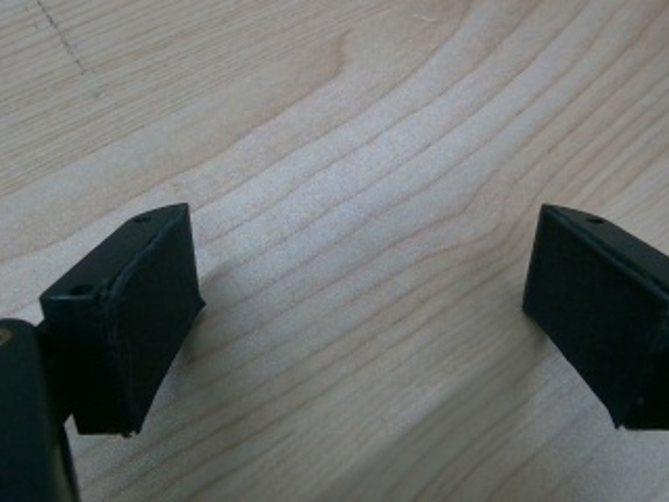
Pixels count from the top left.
How far is the surface at x=611, y=339 from where the picture was taken? The camera is 7.5cm from the surface at x=611, y=339.
Please tell me the depth of the surface at x=373, y=358 as seen from the camera. It's 10.1cm away.
Tell me which of the surface at x=515, y=310 and the surface at x=208, y=30 is more distant from the lens. Probably the surface at x=208, y=30.
the depth at the surface at x=218, y=337? Roughly 10.2cm from the viewpoint.
How far does the surface at x=15, y=216 lie from the point of view of this shot? It's roughly 11.3cm from the lens.
Compute the norm of the vector from the surface at x=373, y=358 to the surface at x=515, y=191. That's roughly 5.8cm.
Camera-to-surface at x=515, y=191 range? Depth: 11.9cm.
